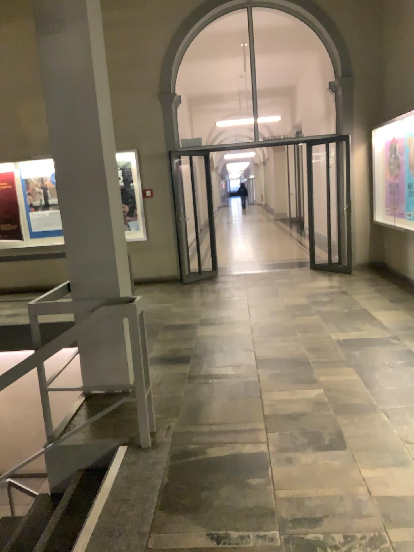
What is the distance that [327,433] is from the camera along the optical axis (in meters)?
2.76

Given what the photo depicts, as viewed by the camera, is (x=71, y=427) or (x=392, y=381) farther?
(x=392, y=381)

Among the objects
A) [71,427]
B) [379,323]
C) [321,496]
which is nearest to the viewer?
[321,496]

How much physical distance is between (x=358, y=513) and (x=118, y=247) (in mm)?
2346

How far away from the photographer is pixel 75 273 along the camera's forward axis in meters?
3.47

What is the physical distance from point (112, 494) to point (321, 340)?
2.58 metres

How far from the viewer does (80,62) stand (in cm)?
320

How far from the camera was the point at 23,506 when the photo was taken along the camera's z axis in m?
2.94

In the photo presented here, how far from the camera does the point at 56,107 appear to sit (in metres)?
3.27

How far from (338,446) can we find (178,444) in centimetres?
94

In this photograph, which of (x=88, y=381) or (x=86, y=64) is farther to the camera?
(x=88, y=381)

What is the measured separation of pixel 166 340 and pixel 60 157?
6.96ft

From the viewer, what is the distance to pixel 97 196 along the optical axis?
3383 mm

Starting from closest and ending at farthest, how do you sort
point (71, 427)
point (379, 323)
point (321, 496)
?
point (321, 496) → point (71, 427) → point (379, 323)

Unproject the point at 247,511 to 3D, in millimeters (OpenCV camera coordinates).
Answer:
(198, 1136, 2170)

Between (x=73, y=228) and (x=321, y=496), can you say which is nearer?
(x=321, y=496)

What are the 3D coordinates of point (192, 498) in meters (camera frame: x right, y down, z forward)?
(-0.07, 1.14, 2.30)

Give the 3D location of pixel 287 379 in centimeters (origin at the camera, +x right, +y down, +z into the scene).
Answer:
(63, 85, 357)

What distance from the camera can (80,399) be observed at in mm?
3402

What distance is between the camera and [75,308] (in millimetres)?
2857

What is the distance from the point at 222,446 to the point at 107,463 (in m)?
0.75

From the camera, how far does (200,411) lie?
3.17 metres

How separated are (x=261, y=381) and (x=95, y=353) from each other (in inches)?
50.9
